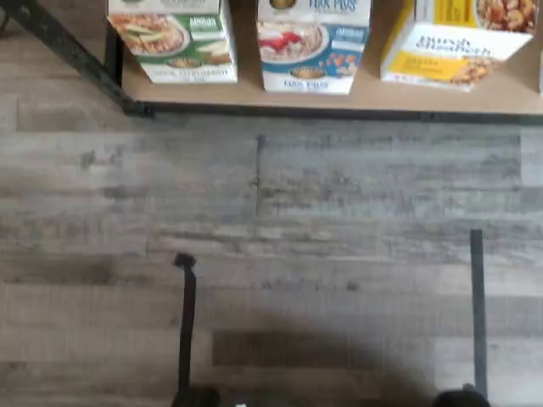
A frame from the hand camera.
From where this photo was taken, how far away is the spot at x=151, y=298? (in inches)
32.6 inches or so.
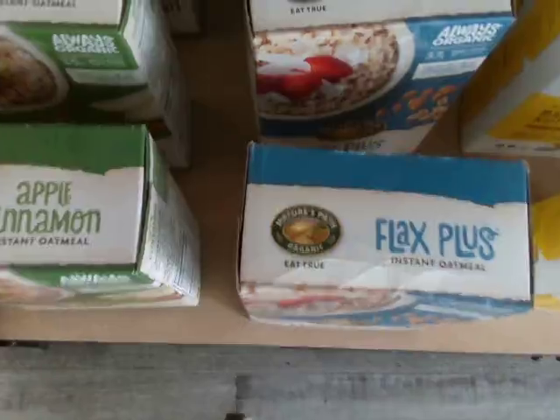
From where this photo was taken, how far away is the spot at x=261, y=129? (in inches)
13.9 inches or so.
